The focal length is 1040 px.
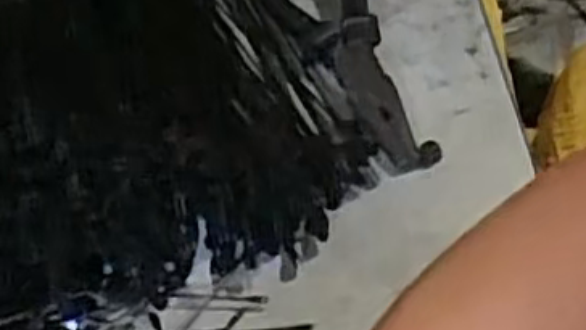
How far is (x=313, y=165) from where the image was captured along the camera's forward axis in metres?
0.454

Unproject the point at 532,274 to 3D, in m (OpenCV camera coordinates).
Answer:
(0.075, 0.034, 0.318)

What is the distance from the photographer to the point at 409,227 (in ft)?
1.430

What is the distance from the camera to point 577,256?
32.0cm

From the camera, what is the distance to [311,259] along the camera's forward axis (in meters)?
0.431

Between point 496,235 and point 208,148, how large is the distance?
0.519 feet

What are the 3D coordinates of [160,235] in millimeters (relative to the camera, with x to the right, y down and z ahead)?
(-53, 29, 432)

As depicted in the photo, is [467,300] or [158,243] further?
[158,243]

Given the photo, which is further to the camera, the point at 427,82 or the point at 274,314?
the point at 427,82

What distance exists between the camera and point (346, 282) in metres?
0.422

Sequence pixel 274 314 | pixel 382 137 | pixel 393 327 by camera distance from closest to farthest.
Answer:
pixel 393 327, pixel 274 314, pixel 382 137

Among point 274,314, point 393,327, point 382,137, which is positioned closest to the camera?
point 393,327

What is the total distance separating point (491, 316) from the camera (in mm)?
311

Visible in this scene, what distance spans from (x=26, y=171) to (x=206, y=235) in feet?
0.242

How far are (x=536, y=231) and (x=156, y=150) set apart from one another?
0.179 m

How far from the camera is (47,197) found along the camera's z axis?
0.424 m

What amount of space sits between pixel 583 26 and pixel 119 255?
541mm

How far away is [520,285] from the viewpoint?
317mm

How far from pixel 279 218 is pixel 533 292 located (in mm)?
147

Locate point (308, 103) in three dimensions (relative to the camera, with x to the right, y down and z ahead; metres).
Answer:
(0.008, -0.028, 0.487)

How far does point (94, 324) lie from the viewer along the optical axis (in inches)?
16.42

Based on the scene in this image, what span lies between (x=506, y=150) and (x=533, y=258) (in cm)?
13.3

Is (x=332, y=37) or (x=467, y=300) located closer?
(x=467, y=300)
